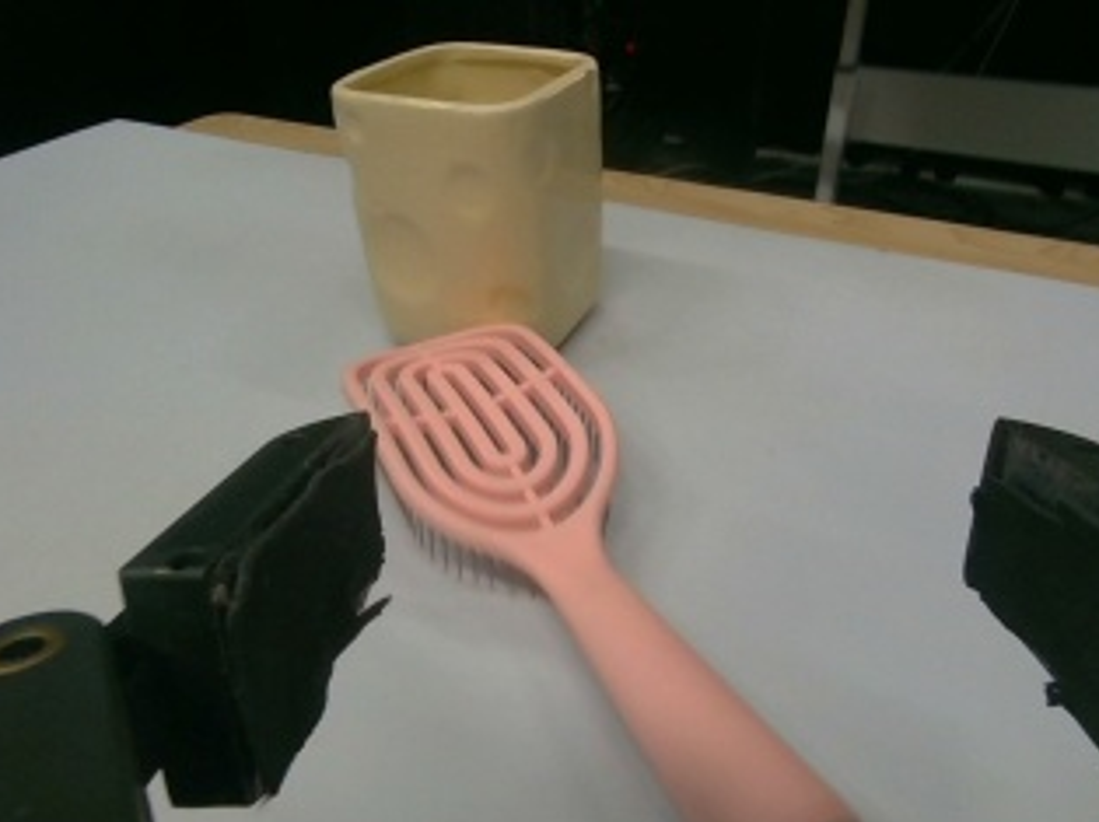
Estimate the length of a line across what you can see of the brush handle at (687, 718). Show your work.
True span ≈ 2.4 cm
Edges: (649, 757), (723, 683)
Apparent span = √((723 − 649)² + (757 − 683)²) = 105 px
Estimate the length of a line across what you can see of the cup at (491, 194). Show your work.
True span ≈ 9.7 cm
Edges: (355, 194), (600, 194)
Apparent span = 600 − 355 = 245 px
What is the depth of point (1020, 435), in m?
0.085
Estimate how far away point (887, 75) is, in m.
1.539
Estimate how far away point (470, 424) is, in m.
0.244
